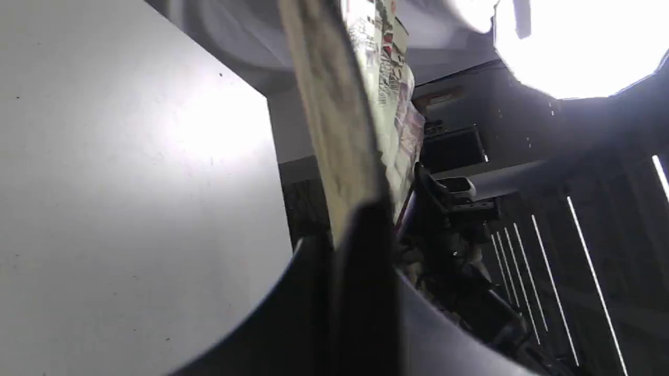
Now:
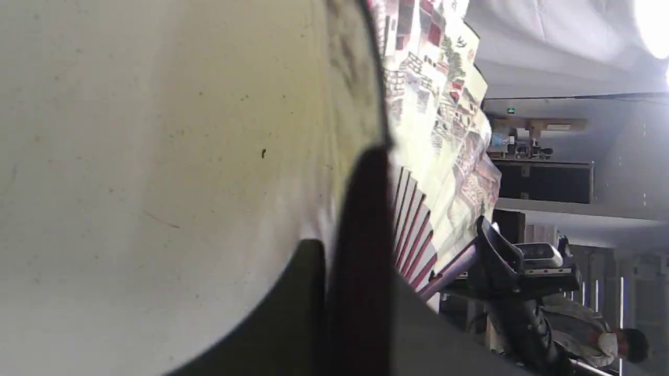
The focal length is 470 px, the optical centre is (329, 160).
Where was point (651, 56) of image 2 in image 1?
[477, 33]
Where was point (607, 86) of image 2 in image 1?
[455, 64]
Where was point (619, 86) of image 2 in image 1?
[465, 61]
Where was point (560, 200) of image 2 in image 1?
[461, 166]
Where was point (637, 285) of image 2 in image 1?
[547, 216]
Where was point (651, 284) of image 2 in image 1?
[558, 213]
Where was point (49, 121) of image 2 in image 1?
out of view
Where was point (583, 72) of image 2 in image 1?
[430, 59]
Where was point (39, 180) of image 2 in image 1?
out of view
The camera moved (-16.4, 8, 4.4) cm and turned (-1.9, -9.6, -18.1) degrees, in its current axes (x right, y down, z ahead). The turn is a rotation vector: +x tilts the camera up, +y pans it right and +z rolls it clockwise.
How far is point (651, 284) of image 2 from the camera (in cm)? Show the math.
In image 1: (558, 213)
Lens distortion: small
Without the rotation = (558, 213) rotated by (1.9, 9.6, 18.1) degrees = (633, 290)
Shift in x = 633 − 651 = -18 px
Pixels from centre = 633 − 329 = 304 px
Depth = (focal length × move right − pixels from centre × move ahead) ÷ shift = (470 × (-16.4) − 304 × 4.4) ÷ (-18) = (-7708 − 1337.6) ÷ (-18) = -9045.6 ÷ (-18) = 502.5 cm
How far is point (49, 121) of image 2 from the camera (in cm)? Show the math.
In image 1: out of view, so can't triangulate
Estimated depth ≈ 11.7 cm
